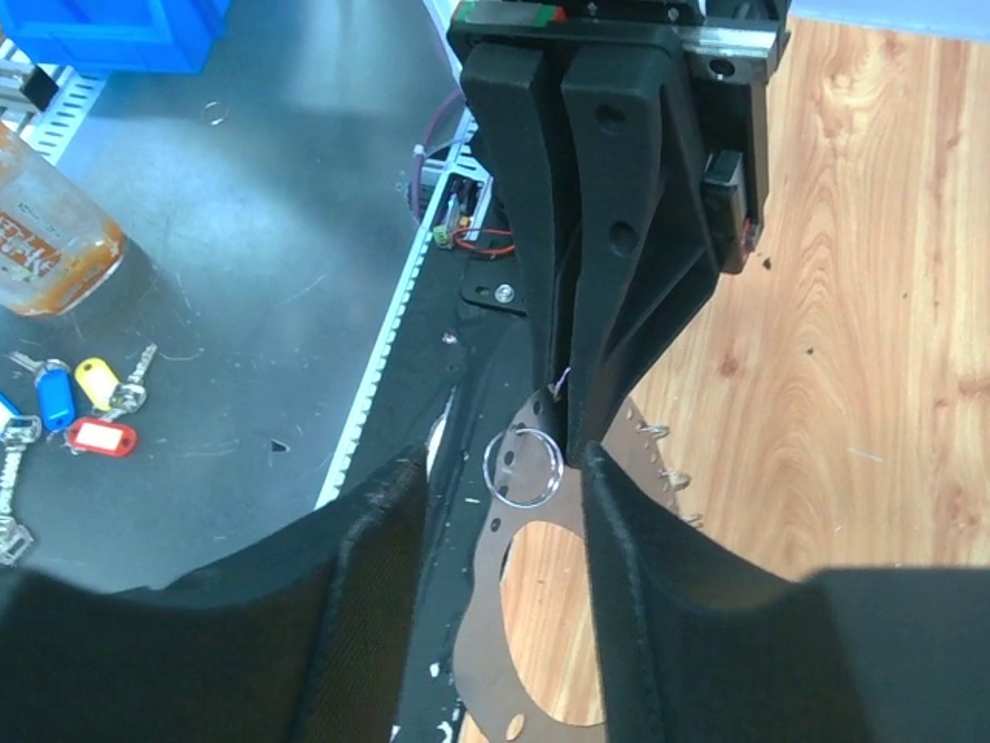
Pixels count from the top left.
Q: Distance the end effector must still advance to draw even with the red tag seen at (x=96, y=437)? Report lengths in mm. Roughly is fine.
A: 182
Q: The red tag seen at (x=96, y=437) right of the gripper?
A: Nope
